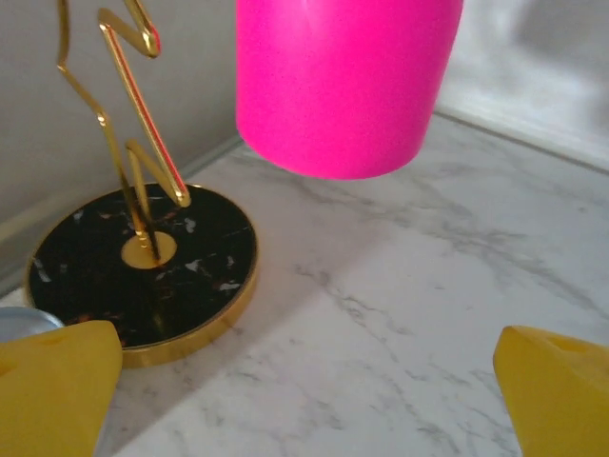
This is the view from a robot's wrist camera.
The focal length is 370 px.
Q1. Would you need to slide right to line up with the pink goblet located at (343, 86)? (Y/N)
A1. Y.

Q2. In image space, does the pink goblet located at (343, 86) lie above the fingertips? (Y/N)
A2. Y.

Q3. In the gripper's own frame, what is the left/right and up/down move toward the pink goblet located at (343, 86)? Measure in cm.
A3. Right: 1.1 cm / up: 5.2 cm.

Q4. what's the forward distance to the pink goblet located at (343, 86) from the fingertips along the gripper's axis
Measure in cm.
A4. 6.7 cm.

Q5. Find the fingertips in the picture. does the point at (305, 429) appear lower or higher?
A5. Lower.

